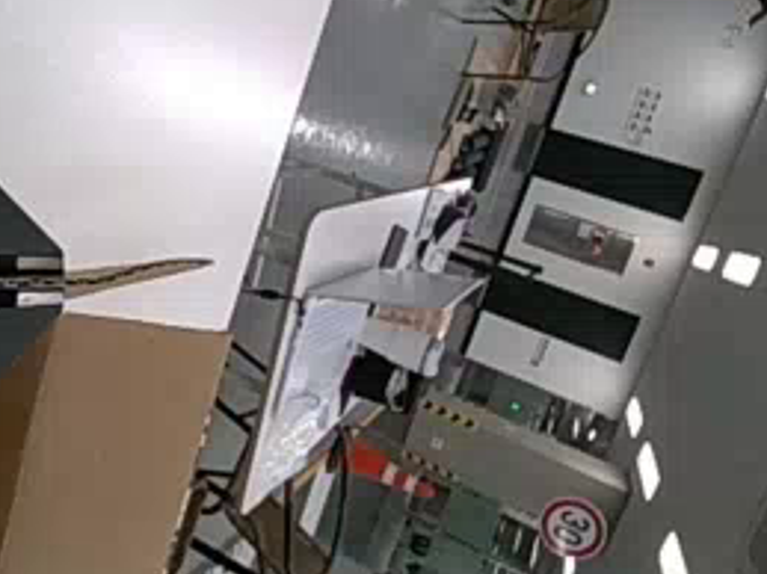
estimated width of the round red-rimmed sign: 0.43 meters
